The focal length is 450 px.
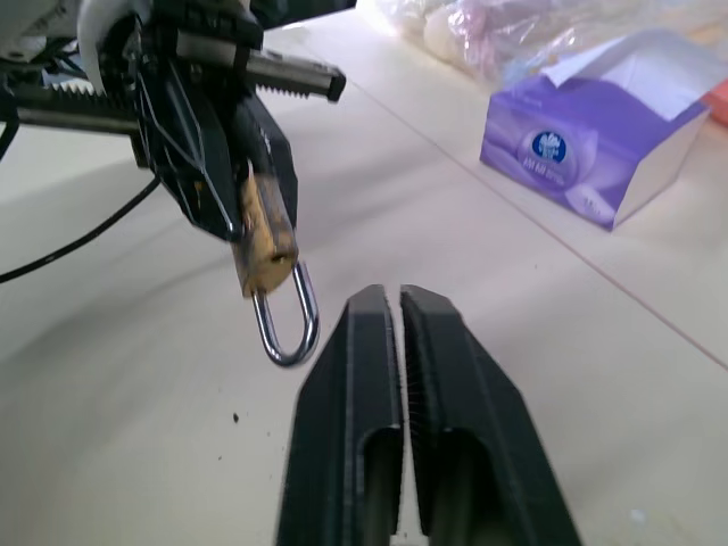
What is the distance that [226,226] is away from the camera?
0.365 feet

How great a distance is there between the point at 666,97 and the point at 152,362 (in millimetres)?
348

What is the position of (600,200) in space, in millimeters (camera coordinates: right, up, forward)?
(159, 47, 295)

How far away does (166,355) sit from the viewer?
252 millimetres

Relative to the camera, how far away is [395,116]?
41.6 cm

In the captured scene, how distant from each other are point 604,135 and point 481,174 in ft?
0.30

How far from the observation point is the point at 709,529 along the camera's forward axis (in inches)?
7.02

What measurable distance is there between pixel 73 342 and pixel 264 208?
0.699ft

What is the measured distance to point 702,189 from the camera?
31.7cm

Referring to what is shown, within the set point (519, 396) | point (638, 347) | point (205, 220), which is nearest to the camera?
point (519, 396)

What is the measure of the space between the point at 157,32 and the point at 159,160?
0.04 metres

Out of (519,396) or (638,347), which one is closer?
(519,396)

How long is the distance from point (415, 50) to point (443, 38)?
4.9cm

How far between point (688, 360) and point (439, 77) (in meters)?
0.35

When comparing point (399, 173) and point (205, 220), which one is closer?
point (205, 220)

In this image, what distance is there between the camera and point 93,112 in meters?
0.15

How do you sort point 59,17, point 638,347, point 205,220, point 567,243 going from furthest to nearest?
1. point 567,243
2. point 638,347
3. point 59,17
4. point 205,220

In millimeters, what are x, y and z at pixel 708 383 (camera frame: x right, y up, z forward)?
(172, -55, 219)

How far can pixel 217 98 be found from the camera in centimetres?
14.6

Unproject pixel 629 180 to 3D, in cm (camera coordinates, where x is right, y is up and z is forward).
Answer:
(16.8, 5.7, 27.7)

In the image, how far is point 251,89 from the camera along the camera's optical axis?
155 mm

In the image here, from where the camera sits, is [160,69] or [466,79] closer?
[160,69]

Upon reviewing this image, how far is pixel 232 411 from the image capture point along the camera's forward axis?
22.7cm
